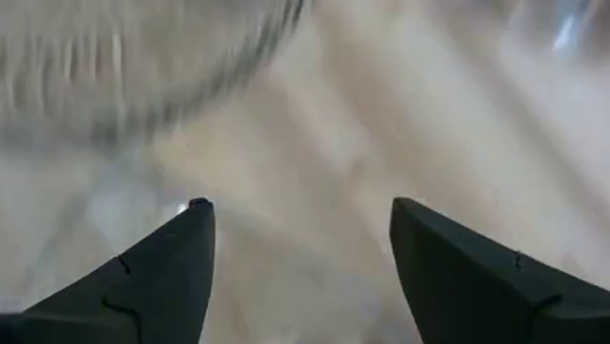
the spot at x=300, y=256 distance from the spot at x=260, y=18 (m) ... 0.149
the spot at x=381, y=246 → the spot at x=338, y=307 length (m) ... 0.043
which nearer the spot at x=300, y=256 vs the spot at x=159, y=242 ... spot at x=159, y=242
